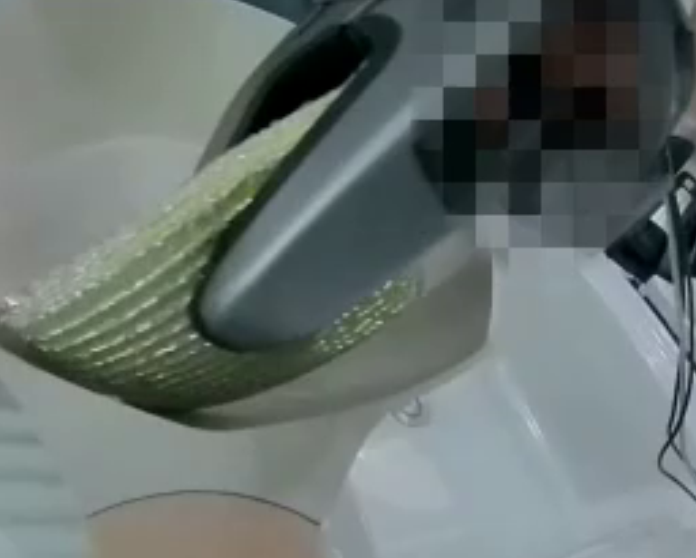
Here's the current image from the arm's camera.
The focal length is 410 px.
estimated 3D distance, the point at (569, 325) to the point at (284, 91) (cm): 47.2
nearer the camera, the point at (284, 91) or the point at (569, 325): point at (284, 91)
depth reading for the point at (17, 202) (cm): 18.3
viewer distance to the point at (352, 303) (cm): 9.8
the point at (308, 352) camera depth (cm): 11.6
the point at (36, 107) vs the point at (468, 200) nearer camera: point at (468, 200)
